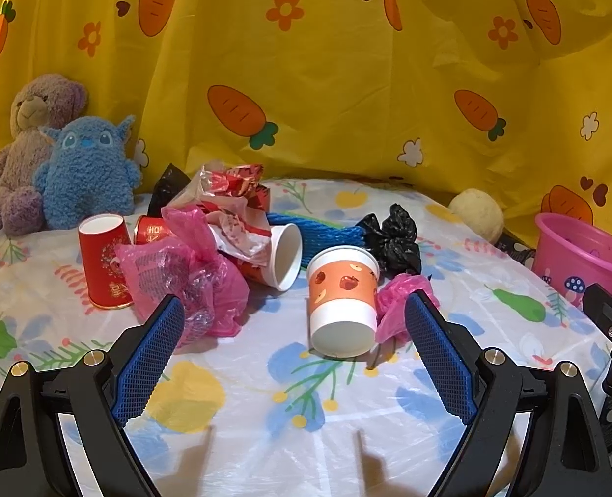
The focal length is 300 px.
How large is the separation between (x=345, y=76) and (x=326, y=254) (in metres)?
0.36

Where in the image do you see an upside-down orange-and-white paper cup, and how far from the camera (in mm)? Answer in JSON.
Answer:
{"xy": [341, 301], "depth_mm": 230}

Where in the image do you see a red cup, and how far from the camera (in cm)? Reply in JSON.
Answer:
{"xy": [102, 261], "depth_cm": 23.9}

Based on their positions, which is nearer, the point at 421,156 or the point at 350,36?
the point at 350,36

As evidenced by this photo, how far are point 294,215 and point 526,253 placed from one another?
0.57m

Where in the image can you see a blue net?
[323, 238]

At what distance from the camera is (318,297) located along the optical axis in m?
0.25

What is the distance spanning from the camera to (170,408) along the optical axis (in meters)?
0.18

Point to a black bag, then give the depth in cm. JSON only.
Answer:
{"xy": [395, 239], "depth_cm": 34.9}

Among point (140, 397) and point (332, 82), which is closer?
point (140, 397)

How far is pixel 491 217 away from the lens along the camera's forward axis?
21.40 inches

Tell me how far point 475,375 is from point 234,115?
584 millimetres

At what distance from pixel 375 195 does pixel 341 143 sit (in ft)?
0.39

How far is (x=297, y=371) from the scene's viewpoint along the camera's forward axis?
0.23 meters

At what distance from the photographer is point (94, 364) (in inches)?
2.58

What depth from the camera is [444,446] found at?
164 mm

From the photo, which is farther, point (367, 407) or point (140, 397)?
point (367, 407)

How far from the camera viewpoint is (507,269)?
1.242 ft

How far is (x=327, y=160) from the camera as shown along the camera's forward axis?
1.884 feet

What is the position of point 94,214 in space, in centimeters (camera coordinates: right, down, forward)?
(-34.7, -4.8, 39.9)

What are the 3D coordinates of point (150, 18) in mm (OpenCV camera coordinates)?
(-284, -413, 369)
